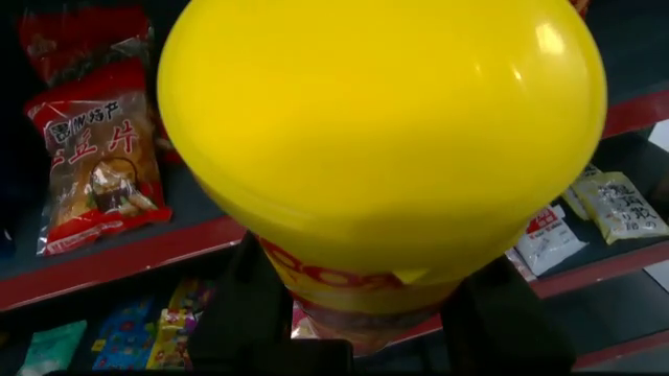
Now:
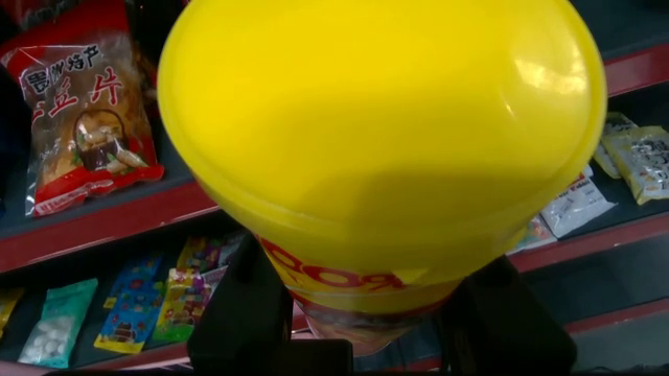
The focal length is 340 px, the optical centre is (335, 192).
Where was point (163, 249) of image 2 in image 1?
[155, 291]
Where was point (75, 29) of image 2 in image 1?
[98, 87]
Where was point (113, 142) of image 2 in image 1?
[126, 186]
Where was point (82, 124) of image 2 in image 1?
[98, 170]
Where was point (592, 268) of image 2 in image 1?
[575, 307]
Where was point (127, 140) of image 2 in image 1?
[138, 184]
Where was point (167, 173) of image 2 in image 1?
[175, 215]
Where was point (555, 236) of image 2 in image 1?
[534, 274]
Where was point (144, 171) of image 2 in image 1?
[153, 213]
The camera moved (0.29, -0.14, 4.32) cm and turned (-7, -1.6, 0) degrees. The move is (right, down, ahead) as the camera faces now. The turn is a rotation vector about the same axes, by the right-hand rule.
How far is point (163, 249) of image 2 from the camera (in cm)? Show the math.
Same point in image 1: (155, 291)
Lens distortion: small
With the camera's turn undone = (155, 291) rotated by (7, 1.6, 0) degrees = (172, 246)
Parallax in x = 172 − 163 = 9 px, too small to triangulate
Estimated depth ≈ 84.3 cm
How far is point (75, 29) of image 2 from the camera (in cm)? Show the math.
Same point in image 1: (98, 87)
Lens distortion: small
With the camera's turn undone = (98, 87) rotated by (7, 1.6, 0) degrees = (101, 42)
Parallax in x = 101 − 75 = 26 px
Pixels from centre = 101 − 335 = -234 px
Depth = (focal length × move right − pixels from centre × move ahead) / parallax = (340 × 0.29 − (-234) × 4.32) / 26 = (98.6 − (-1010.88)) / 26 = 1109.48 / 26 = 42.7 cm
